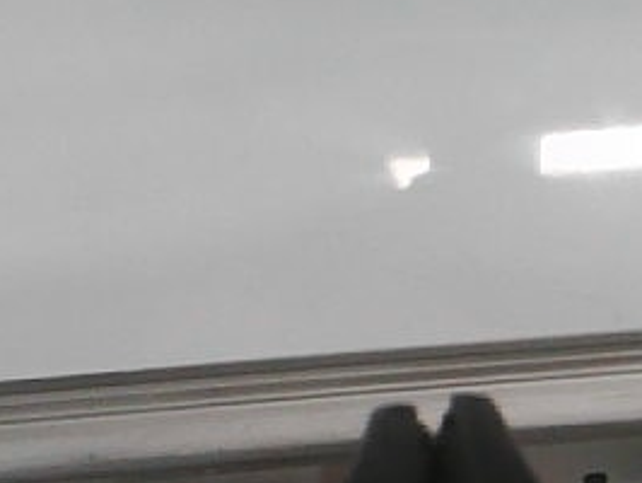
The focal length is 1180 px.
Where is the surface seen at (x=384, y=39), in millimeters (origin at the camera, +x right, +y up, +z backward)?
(12, 40, -231)

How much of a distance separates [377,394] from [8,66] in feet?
0.322

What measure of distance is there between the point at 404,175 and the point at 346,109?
0.057 feet

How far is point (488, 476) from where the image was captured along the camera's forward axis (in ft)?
0.317

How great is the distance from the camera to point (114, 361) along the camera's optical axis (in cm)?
24.7

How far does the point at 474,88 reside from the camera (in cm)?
22.9

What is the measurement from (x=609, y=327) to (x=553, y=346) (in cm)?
1.2

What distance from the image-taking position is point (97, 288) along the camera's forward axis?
0.245m

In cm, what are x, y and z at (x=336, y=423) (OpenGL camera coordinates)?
(0.3, -3.7, -24.1)

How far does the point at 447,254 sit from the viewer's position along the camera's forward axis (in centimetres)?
23.4

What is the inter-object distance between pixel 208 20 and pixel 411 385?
3.27 inches

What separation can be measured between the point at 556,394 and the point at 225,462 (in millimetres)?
69

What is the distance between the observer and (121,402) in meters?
0.247

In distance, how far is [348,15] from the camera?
231mm

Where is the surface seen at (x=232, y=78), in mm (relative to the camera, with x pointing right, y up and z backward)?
(-17, 32, -236)

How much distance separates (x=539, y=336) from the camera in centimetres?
23.4

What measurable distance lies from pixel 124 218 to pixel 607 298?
9.8cm

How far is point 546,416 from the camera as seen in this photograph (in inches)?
9.24
